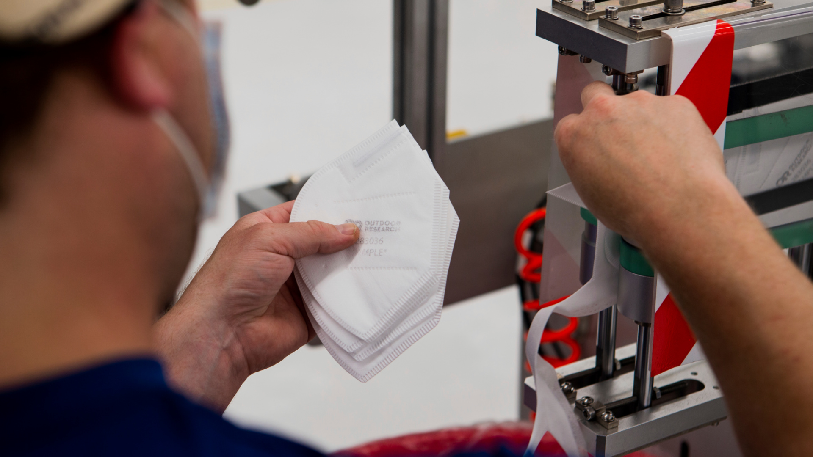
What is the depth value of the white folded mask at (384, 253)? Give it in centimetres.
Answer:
79.6 centimetres
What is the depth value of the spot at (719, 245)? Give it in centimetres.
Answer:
63.9 centimetres
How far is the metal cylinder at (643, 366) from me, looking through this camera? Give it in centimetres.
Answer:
77.6 centimetres
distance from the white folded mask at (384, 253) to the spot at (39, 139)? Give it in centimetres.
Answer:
33.1 centimetres
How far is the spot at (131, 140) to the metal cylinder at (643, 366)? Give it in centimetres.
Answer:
39.6 centimetres
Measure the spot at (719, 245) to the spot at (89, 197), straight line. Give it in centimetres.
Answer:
32.9 centimetres
